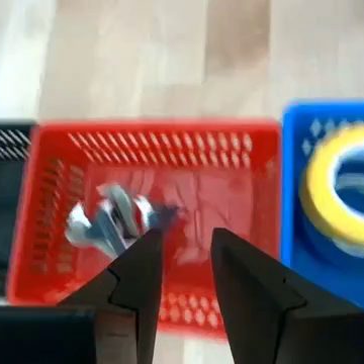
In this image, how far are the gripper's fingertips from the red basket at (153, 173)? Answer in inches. 5.4 in
